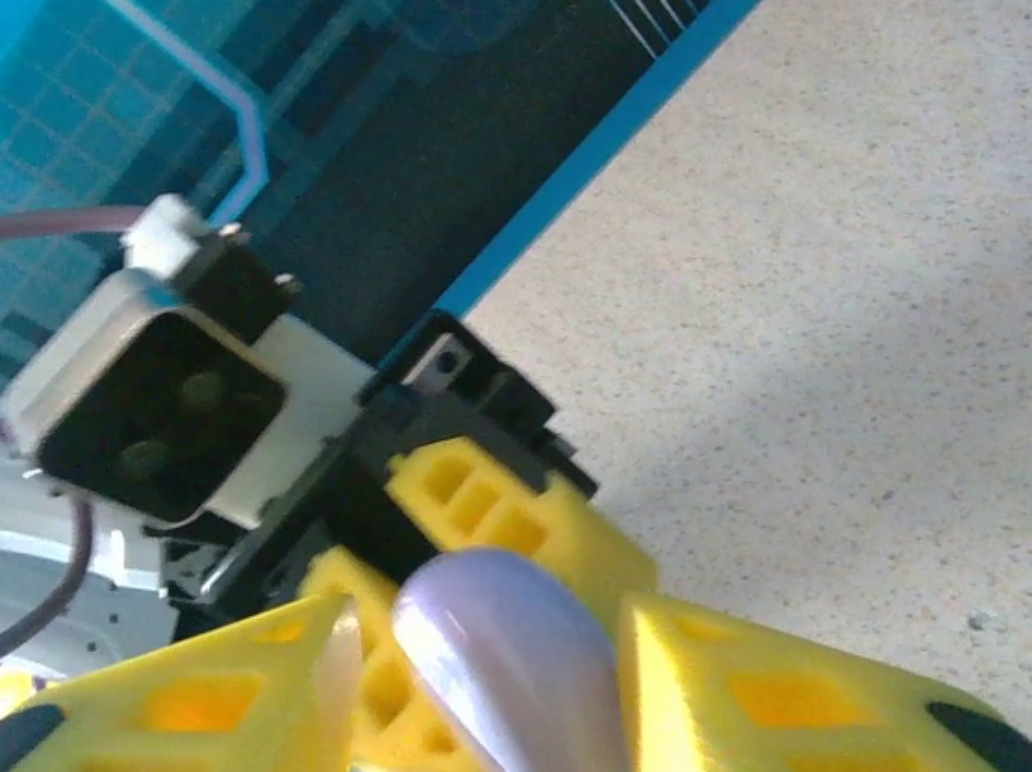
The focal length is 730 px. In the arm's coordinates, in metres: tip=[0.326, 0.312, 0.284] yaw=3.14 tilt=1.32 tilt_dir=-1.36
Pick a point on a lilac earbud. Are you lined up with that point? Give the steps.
Lilac earbud: at (516, 661)
Going straight down, the gripper lands at: (485, 628)
Error right in the image ≈ 0.004 m
Error up in the image ≈ -0.005 m
Image right, in the arm's axes = (cos(yaw), sin(yaw)) = (cos(3.14), sin(3.14)) = (-1.000, 0.002)
Image up, in the arm's axes = (-sin(yaw), cos(yaw)) = (-0.002, -1.000)
Move = error right × image right + error up × image up = 0.004 × (-1.000, 0.002) + (-0.005) × (-0.002, -1.000) = (-0.004, 0.005) m
Target = tip + move = (0.326, 0.312) + (-0.004, 0.005) = (0.322, 0.317) m
Distance to move = √((-0.004)² + 0.005²) = 0.006 m
Lined up (within 0.02 m)? 0.006 < 0.02, so yes
